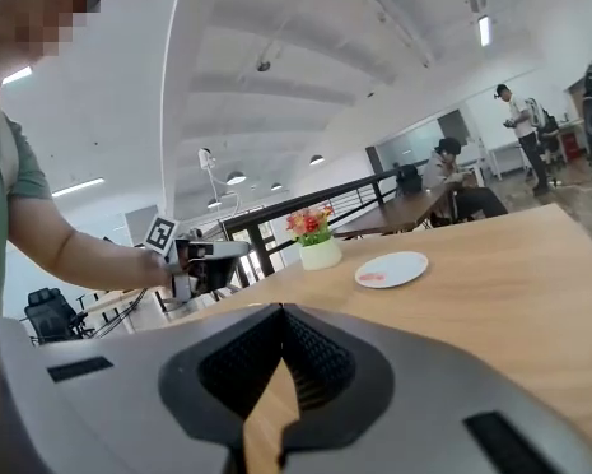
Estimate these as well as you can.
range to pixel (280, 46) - 2.2 meters
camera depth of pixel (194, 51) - 0.8 meters
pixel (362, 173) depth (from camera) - 6.8 meters
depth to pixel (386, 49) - 2.9 meters
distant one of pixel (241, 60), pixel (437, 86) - pixel (437, 86)
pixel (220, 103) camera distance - 3.4 meters
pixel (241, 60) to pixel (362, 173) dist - 5.6 meters
